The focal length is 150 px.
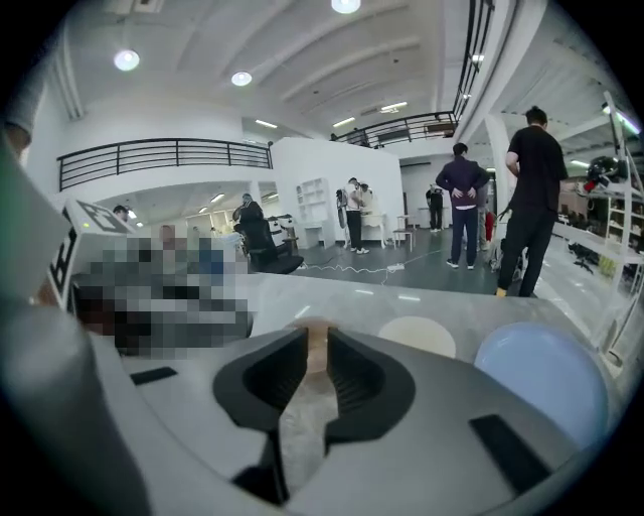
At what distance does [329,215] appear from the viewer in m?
4.13

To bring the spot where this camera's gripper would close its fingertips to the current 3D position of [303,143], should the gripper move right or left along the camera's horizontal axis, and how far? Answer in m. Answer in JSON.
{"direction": "left", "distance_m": 0.487}

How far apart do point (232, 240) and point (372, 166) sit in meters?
3.75

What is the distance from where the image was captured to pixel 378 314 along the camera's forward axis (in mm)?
315

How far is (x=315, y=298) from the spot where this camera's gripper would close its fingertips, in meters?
0.33

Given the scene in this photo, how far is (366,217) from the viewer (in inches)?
132.03

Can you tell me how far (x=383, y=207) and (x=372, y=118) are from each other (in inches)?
245.72

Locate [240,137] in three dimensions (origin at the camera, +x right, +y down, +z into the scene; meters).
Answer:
(-2.635, -3.873, 3.984)

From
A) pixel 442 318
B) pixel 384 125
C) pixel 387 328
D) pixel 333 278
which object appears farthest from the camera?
pixel 384 125

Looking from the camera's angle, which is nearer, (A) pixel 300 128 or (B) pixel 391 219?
(B) pixel 391 219

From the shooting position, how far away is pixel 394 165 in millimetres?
2992

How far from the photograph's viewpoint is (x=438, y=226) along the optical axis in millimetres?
4106

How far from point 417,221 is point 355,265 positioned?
392.1 centimetres

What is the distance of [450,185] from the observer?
5.147 feet

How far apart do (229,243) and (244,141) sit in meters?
5.81

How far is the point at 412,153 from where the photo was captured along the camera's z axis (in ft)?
11.88

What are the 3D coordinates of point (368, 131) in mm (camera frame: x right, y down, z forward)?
(1724, -4334, 4387)

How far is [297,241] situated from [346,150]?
2850mm

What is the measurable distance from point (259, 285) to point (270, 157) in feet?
18.75

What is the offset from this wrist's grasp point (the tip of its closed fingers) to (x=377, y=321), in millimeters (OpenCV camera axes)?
(129, 92, 188)

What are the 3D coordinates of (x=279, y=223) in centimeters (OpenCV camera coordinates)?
(-120.9, -90.5, 435.3)

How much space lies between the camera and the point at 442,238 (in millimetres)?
3292

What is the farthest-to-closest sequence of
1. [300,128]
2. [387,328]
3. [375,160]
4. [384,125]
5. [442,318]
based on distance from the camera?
[300,128], [384,125], [375,160], [442,318], [387,328]

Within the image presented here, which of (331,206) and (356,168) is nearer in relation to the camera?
(356,168)

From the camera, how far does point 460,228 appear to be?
1647mm

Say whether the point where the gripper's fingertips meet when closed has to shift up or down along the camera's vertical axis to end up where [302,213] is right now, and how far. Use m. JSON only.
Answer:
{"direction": "up", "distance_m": 1.315}
